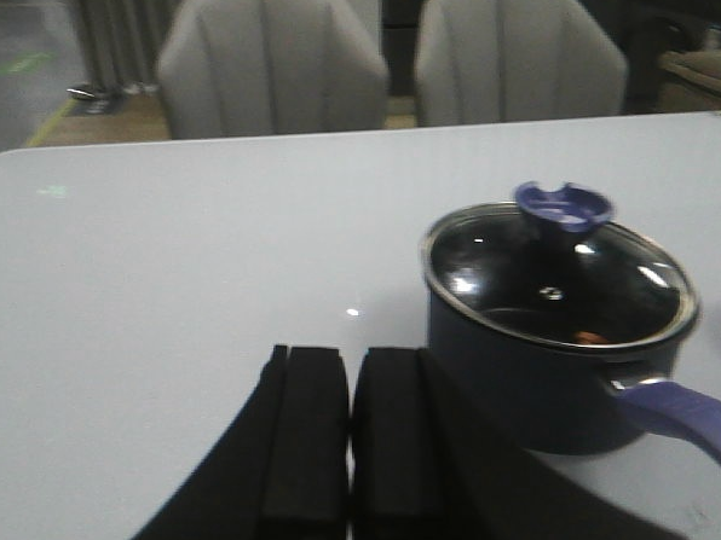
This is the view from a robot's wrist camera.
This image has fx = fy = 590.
<question>What's the depth of the spot at <137, 456> in this frame? No need to be exact.</question>
<answer>It's about 373 mm away.</answer>
<question>How far away does the spot at <209, 3> sit from the point where this was shot? No need to be exact.</question>
<answer>Maybe 1221 mm.</answer>
<question>How far does the spot at <276, 164> lie from the point of view of this shot? No need to be exact.</question>
<answer>It's about 798 mm away.</answer>
<question>Tell me the distance from the viewpoint to the spot at <538, 212>. No need to be exact.</question>
<answer>That's 354 mm.</answer>
